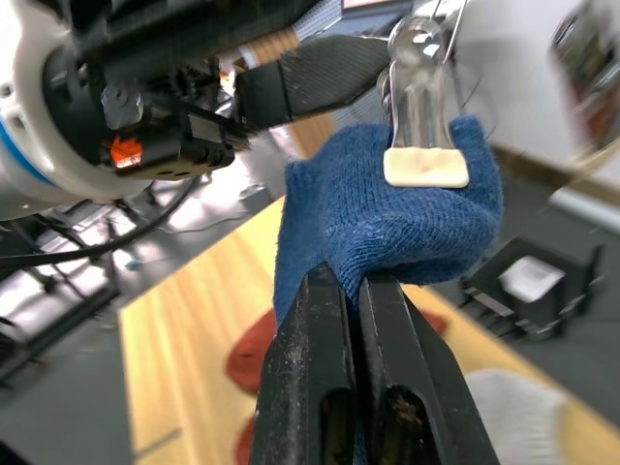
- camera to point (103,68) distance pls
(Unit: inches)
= 4.3
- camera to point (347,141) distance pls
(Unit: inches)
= 4.3
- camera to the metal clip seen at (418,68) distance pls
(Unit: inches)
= 4.2
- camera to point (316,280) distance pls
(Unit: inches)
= 3.3
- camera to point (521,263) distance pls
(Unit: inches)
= 36.9
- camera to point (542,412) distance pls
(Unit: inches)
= 9.4
